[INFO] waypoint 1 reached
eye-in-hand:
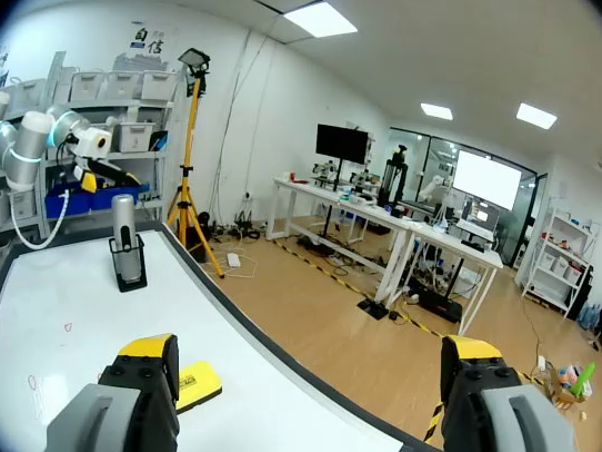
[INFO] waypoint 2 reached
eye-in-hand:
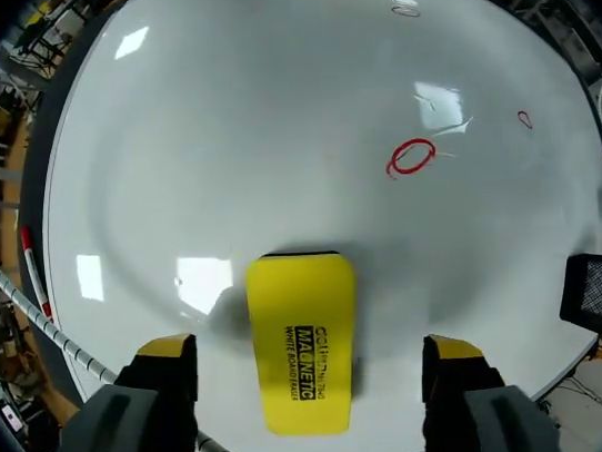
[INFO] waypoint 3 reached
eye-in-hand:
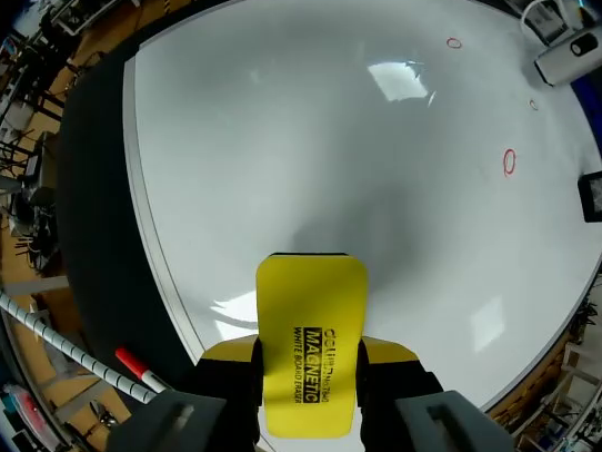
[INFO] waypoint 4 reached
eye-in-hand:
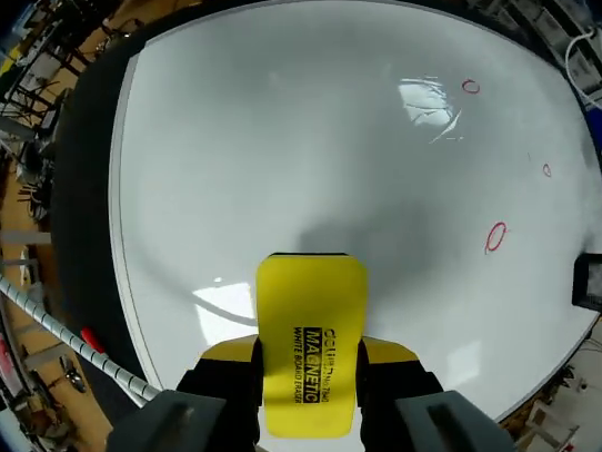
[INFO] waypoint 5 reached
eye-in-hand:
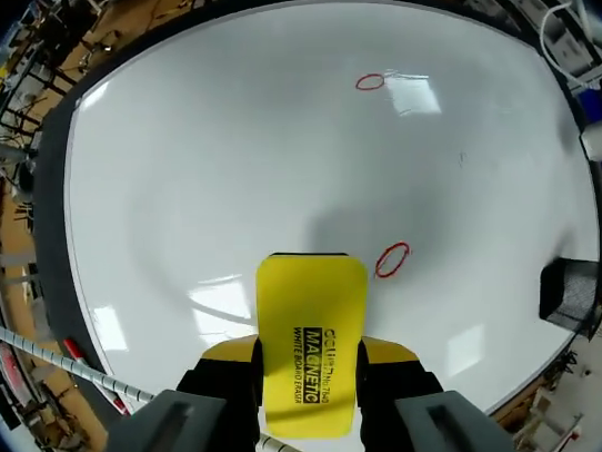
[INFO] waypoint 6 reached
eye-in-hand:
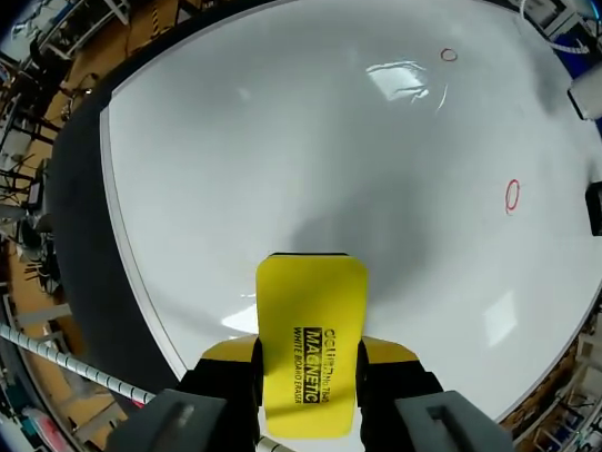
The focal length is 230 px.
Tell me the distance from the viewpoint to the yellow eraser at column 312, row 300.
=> 0.1 m
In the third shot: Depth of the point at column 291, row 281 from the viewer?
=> 0.1 m
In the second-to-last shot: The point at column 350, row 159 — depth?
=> 0.2 m
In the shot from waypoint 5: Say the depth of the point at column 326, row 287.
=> 0.1 m
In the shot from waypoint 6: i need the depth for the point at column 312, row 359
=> 0.1 m
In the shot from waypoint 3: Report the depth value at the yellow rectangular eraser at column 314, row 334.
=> 0.1 m
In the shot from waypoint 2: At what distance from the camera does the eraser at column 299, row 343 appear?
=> 0.1 m
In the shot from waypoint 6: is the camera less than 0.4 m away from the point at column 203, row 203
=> Yes
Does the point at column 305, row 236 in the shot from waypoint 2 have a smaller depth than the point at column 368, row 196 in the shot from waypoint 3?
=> Yes
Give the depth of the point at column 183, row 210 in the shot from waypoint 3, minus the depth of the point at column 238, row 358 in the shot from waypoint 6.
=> 0.1 m
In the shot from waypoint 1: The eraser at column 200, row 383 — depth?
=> 0.2 m
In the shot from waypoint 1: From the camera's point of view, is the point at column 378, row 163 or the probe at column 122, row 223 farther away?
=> The point at column 378, row 163
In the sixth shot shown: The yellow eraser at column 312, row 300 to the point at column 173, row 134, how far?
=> 0.2 m
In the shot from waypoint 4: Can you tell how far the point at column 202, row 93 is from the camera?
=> 0.2 m
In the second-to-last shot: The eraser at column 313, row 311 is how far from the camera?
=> 0.1 m
